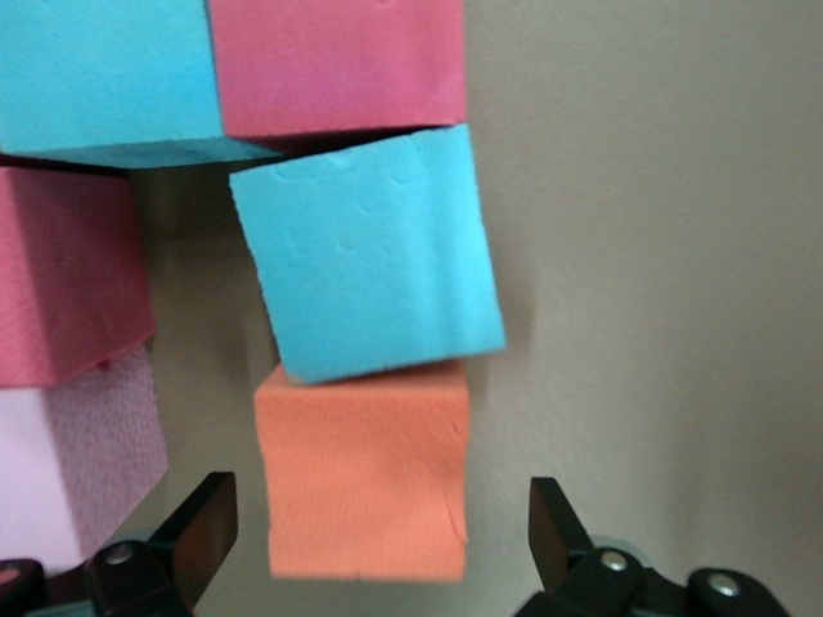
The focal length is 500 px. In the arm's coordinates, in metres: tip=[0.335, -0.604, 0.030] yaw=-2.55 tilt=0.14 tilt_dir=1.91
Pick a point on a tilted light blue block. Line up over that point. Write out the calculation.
Tilted light blue block: at (367, 259)
Going straight down, the gripper lands at: (384, 502)
Error right in the image ≈ 0.000 m
Error up in the image ≈ 0.083 m
Image right, in the arm's axes = (cos(yaw), sin(yaw)) = (cos(-2.55), sin(-2.55)) = (-0.830, -0.558)
Image up, in the arm's axes = (-sin(yaw), cos(yaw)) = (0.558, -0.830)
Move = error right × image right + error up × image up = 0.000 × (-0.830, -0.558) + 0.083 × (0.558, -0.830) = (0.046, -0.069) m
New position = tip + move = (0.335, -0.604) + (0.046, -0.069) = (0.381, -0.673) m
Length of the move = √(0.046² + (-0.069)²) = 0.083 m
Lined up before the move (within 0.02 m)? 0.083 ≥ 0.02, so no
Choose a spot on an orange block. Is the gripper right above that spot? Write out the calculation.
Orange block: at (364, 469)
Going straight down, the gripper lands at: (384, 502)
Error right in the image ≈ -0.002 m
Error up in the image ≈ 0.026 m
Image right, in the arm's axes = (cos(yaw), sin(yaw)) = (cos(-2.55), sin(-2.55)) = (-0.830, -0.558)
Image up, in the arm's axes = (-sin(yaw), cos(yaw)) = (0.558, -0.830)
Move = error right × image right + error up × image up = -0.002 × (-0.830, -0.558) + 0.026 × (0.558, -0.830) = (0.016, -0.020) m
New position = tip + move = (0.335, -0.604) + (0.016, -0.020) = (0.351, -0.624) m
Length of the move = √(0.016² + (-0.020)²) = 0.026 m
Lined up (within 0.02 m)? 0.026 ≥ 0.02, so no
